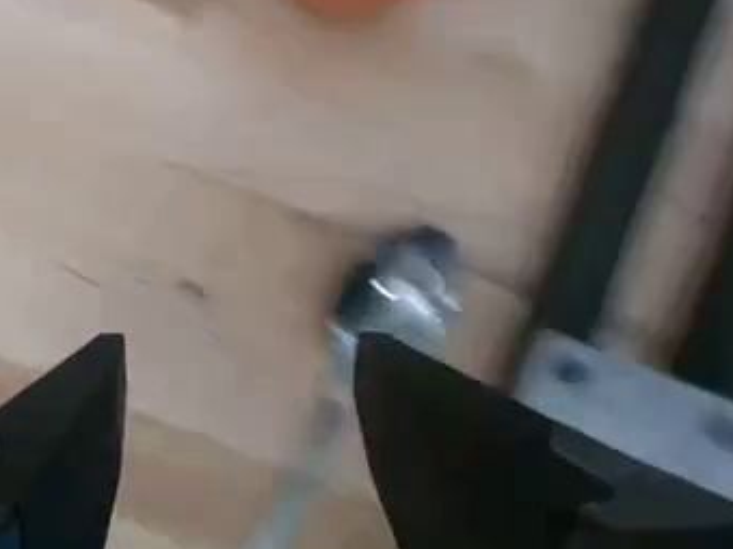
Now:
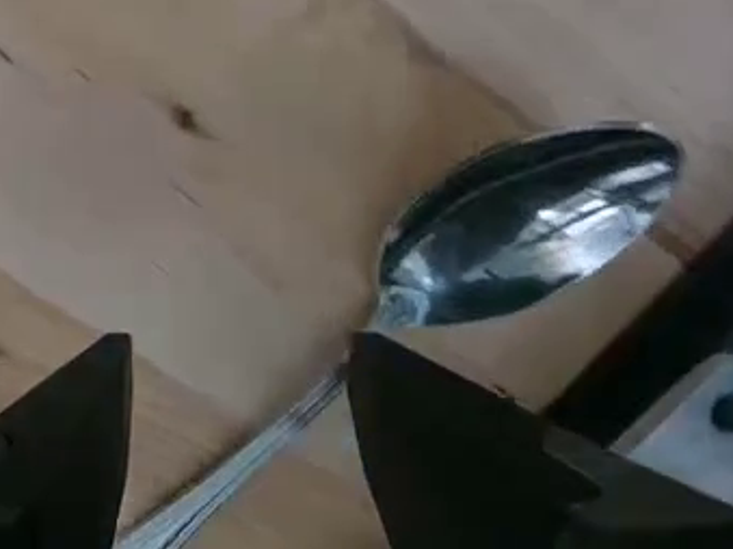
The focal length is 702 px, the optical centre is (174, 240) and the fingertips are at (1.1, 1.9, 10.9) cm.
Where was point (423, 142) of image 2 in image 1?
[323, 267]
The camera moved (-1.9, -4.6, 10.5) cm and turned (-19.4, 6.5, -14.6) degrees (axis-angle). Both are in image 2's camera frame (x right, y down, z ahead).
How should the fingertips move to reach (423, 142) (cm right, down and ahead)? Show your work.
Match in image 1: (323, 267)
Lens distortion: small
Corrected for the turn = (323, 267) rotated by (19.4, -6.5, 14.6) degrees = (264, 55)
Parallax in x = 264 - 423 = -159 px
Pixels from centre = 264 - 174 = 90 px
Depth = (focal length * move right - pixels from centre * move ahead) / parallax = (702 * (-1.9) - 90 * 10.5) / (-159) = (-1333.8 - 945) / (-159) = -2278.8 / (-159) = 14.3 cm
Right of the camera = (x - centre x) * depth / focal length = (423 - 174) * 14.3 / 702 = 5.1 cm
Down from the camera = (y - centre y) * depth / focal length = (142 - 240) * 14.3 / 702 = -2.0 cm
From the fingertips = (right, down, depth) - fingertips = (5.1, -2.0, 14.3) - (1.1, 1.9, 10.9) = (4.0, -3.9, 3.4) cm
Between the fingers? no
